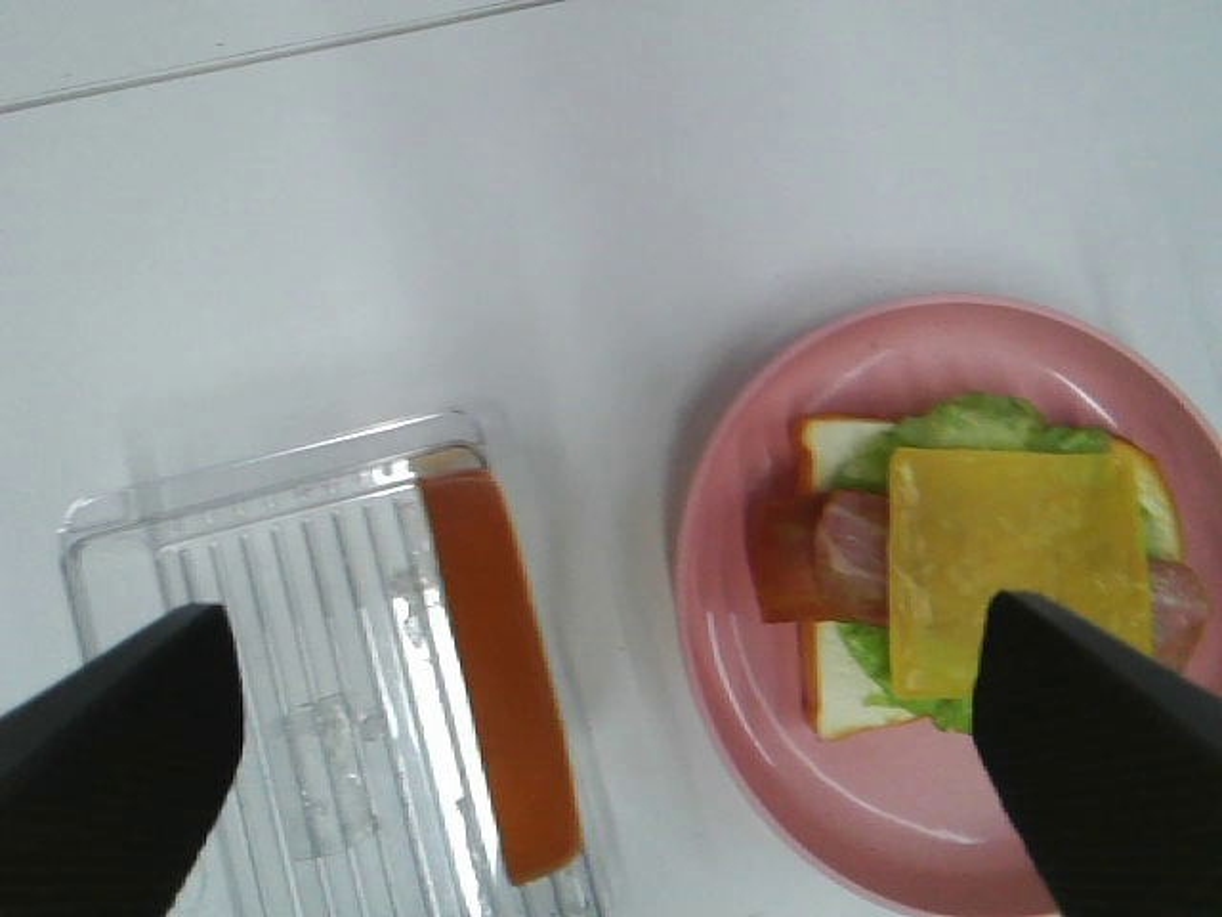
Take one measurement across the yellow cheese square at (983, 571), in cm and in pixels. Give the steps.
Physical size ≈ 8.6 cm
Edges: (888, 574), (1146, 567)
Apparent size = sqrt((1146 - 888)^2 + (574 - 567)^2) = 258 px
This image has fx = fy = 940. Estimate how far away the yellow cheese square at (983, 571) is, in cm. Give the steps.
Distance = focal length * physical size / apparent size = 940 * 8.6 / 258 = 31.3 cm
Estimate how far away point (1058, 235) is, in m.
0.369
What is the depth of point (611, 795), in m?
0.339
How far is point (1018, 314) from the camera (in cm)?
33.4
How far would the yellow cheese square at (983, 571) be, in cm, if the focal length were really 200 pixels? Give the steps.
Distance = focal length * physical size / apparent size = 200 * 8.6 / 258 = 6.7 cm
